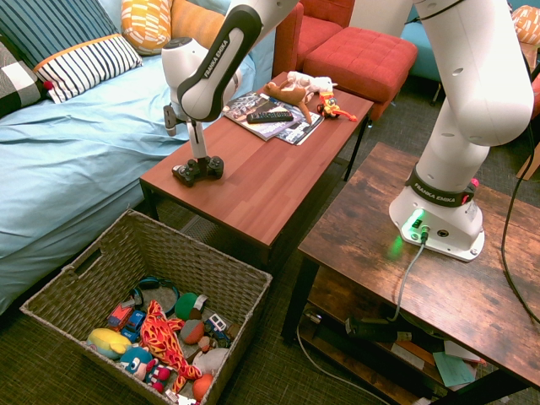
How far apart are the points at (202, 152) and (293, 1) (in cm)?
39.7
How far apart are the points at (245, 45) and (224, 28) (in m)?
0.047
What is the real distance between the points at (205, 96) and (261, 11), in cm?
18.8
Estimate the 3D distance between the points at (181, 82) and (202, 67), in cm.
13.8
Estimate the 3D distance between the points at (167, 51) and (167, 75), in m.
0.053
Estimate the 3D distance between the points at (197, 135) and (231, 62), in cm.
23.4
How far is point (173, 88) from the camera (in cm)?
76.7
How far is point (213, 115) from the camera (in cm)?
69.3
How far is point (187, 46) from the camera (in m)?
0.710
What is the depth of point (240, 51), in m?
0.599
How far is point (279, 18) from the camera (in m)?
0.595
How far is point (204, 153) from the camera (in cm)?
83.5
